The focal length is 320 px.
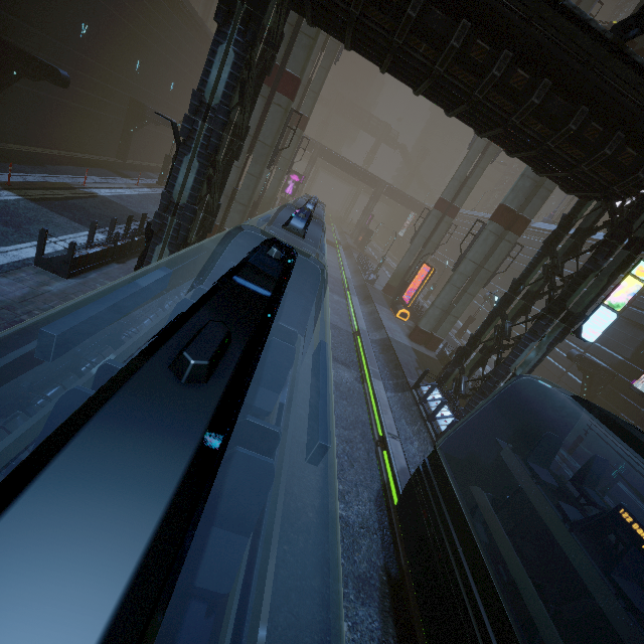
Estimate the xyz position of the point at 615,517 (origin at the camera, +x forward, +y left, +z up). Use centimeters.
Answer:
(432, -393, -262)

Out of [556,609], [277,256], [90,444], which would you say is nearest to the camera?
[90,444]

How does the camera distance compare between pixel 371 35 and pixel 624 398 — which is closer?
pixel 371 35

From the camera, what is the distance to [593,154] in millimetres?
9500

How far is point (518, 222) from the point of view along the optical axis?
19.5 m

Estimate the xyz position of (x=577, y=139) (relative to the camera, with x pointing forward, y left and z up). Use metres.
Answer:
(9.39, -7.44, 5.33)

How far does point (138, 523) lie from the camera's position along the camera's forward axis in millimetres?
925

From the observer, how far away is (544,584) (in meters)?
5.29

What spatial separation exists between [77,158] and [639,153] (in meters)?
29.5

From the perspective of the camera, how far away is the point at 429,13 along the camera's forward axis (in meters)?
8.12

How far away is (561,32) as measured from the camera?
8172 mm

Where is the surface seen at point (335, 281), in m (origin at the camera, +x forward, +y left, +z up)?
(32.22, -1.36, 4.08)

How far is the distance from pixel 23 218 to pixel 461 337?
3192cm

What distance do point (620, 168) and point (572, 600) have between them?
37.1ft

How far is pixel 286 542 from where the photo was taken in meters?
7.55

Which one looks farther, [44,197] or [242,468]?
[44,197]

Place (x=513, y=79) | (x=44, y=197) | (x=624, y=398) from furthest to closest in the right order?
(x=624, y=398) → (x=44, y=197) → (x=513, y=79)

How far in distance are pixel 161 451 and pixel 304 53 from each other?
21.0m

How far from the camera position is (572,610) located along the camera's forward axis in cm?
570

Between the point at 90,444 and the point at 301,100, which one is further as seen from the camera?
the point at 301,100

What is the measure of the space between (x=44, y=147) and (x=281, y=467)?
1076 inches

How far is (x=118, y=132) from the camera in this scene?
26.3 m

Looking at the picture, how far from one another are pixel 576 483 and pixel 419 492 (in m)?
3.16
